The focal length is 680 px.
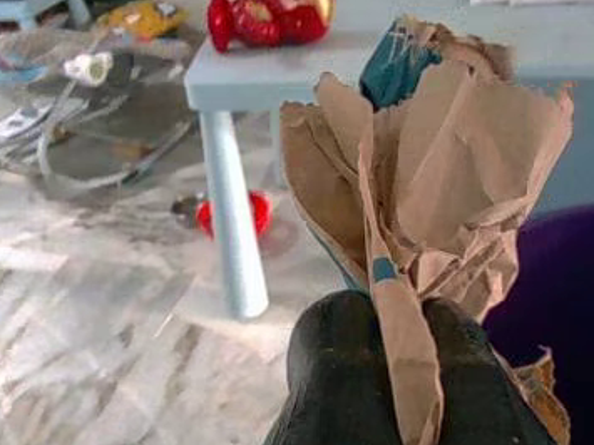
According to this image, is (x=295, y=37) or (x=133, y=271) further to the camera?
(x=133, y=271)

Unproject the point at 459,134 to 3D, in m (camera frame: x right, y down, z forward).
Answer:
(0.026, -0.014, 0.107)

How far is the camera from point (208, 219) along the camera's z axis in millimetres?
1424

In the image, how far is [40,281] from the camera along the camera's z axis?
1.37 meters

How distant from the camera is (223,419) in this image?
1045 mm

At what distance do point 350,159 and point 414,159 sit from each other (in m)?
0.01

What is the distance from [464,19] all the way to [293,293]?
554 millimetres

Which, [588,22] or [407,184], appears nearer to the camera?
[407,184]

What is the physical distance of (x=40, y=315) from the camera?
128.8 centimetres

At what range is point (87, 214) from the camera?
153.7 centimetres

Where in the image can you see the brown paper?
(424, 176)

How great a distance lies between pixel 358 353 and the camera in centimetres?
7.4

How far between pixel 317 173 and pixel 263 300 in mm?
1097

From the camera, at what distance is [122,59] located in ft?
5.31

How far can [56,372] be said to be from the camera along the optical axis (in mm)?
1168

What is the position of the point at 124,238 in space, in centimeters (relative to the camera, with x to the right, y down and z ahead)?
(-36.0, 3.6, 145.2)
